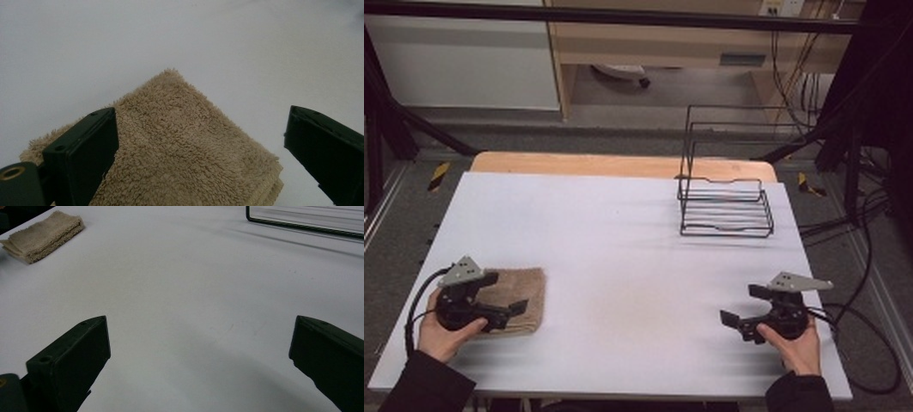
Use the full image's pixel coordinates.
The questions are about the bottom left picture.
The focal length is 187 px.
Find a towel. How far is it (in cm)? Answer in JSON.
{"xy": [43, 235], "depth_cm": 35.1}
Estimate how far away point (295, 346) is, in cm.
8.5
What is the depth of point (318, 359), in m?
0.073
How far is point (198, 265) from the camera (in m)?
0.212
